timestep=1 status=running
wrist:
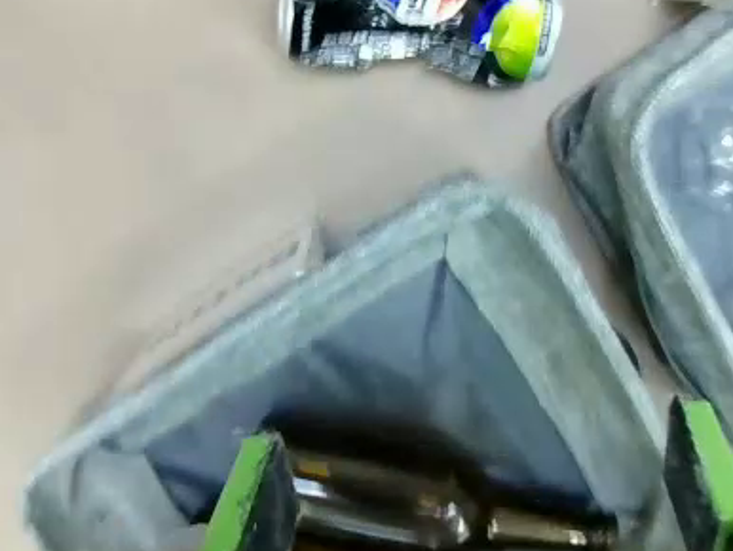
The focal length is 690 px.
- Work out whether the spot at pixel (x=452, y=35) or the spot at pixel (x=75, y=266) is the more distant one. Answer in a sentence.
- I think the spot at pixel (x=75, y=266).
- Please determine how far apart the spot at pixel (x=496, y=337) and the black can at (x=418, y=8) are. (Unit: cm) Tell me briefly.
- Somewhere around 17.1 cm.
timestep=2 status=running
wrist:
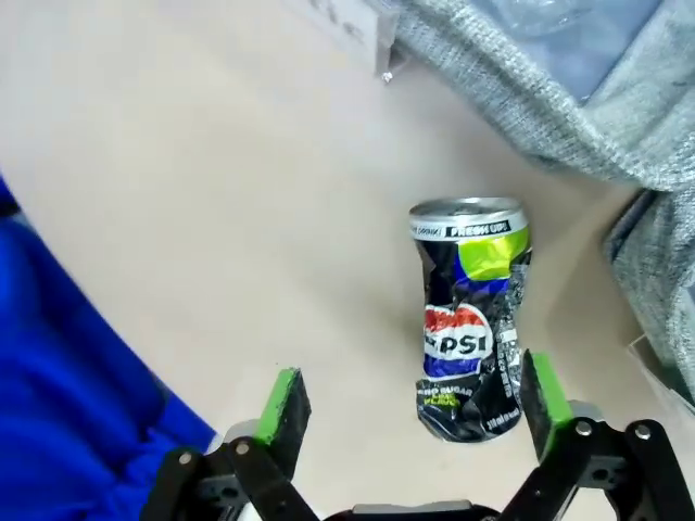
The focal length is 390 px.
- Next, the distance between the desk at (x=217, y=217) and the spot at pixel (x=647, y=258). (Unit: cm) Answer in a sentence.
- It comes to 24.5 cm.
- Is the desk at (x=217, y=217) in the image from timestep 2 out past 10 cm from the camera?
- yes
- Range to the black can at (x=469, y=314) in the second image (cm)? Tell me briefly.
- 17.3 cm, roughly.
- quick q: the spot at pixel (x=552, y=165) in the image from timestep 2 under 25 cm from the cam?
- yes
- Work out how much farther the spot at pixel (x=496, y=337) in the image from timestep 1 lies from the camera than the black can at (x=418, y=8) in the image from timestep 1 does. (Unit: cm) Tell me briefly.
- 5.6 cm behind.
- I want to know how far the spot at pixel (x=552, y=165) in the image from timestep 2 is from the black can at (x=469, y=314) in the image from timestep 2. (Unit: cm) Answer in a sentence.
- They're about 8.7 cm apart.
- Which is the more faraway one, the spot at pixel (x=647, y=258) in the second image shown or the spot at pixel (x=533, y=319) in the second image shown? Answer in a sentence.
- I'd go with the spot at pixel (x=533, y=319) in the second image shown.
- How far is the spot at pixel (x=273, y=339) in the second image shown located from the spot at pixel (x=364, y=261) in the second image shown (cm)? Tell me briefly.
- Just about 9.5 cm.
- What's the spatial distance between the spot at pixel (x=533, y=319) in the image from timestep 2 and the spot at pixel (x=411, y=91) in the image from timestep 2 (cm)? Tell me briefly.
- Looks like 14.6 cm.
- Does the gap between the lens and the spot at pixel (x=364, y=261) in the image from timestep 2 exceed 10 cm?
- yes
